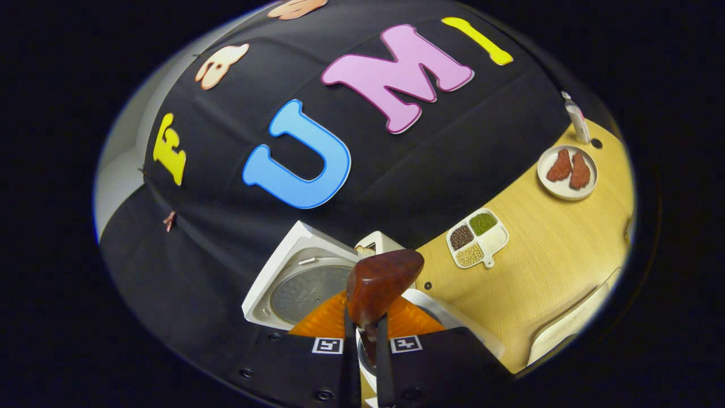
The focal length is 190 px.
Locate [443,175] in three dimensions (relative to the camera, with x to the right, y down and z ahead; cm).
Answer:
(24.1, -11.3, 50.2)

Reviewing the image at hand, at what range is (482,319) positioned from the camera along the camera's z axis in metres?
0.252

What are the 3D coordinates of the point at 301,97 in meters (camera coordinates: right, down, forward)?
(-0.163, -0.330, 0.375)

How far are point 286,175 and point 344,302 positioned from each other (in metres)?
0.455

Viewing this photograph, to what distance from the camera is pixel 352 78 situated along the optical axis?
35.1 centimetres

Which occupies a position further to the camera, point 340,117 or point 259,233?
point 259,233

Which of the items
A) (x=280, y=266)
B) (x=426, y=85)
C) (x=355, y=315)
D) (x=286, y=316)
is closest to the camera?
(x=355, y=315)

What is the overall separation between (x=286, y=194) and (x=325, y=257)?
0.348 m

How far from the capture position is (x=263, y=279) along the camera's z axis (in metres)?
0.199

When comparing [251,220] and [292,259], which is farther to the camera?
[251,220]

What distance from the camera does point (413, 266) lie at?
0.085 m

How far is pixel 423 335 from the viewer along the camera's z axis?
63 millimetres

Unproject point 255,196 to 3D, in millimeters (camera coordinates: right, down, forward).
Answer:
(-337, -40, 493)

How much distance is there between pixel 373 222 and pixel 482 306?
1.394 feet

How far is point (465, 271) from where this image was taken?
1.255ft

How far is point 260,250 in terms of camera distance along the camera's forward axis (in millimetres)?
532

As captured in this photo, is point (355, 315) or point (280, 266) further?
point (280, 266)

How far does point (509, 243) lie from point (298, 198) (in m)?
0.586

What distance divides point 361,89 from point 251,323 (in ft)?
3.853

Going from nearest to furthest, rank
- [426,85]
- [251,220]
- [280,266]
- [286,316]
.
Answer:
[280,266] < [286,316] < [426,85] < [251,220]

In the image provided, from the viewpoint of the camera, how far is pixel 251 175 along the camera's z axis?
460mm

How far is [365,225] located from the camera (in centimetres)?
58.0

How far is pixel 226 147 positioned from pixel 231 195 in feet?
0.599
